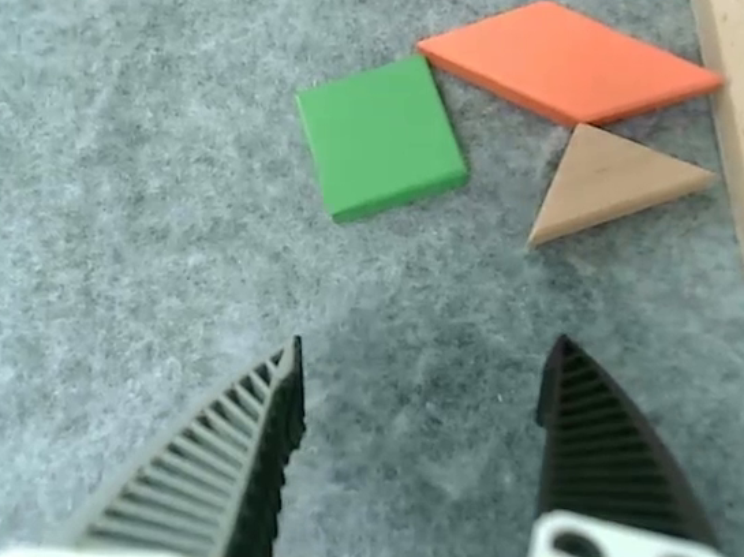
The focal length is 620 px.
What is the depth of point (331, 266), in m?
0.144
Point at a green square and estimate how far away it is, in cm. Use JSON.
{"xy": [381, 137], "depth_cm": 14.3}
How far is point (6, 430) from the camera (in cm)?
14.2
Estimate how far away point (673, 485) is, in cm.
8.7
